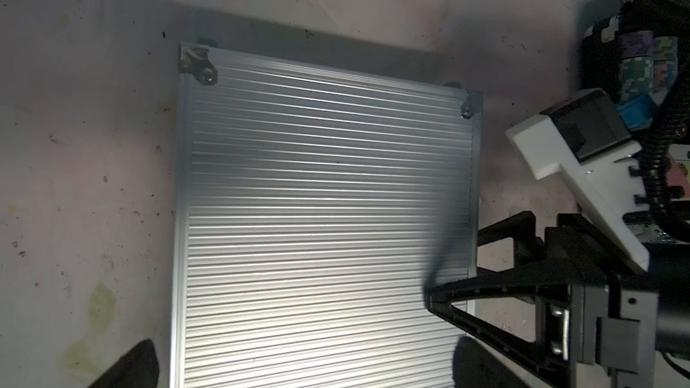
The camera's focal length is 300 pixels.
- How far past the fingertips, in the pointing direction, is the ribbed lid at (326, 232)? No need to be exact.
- 0.09 metres
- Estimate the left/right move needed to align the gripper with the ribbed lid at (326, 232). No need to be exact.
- right by 0.01 metres
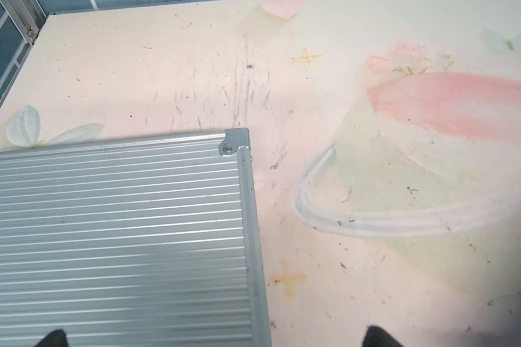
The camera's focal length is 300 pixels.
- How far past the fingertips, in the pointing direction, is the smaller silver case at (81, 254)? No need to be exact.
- 0.10 metres
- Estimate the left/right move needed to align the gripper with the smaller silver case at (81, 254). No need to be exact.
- left by 0.10 metres
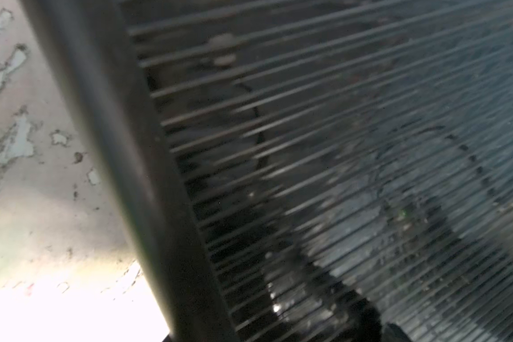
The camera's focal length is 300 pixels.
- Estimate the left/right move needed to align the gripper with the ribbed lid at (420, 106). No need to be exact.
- right by 0.04 metres
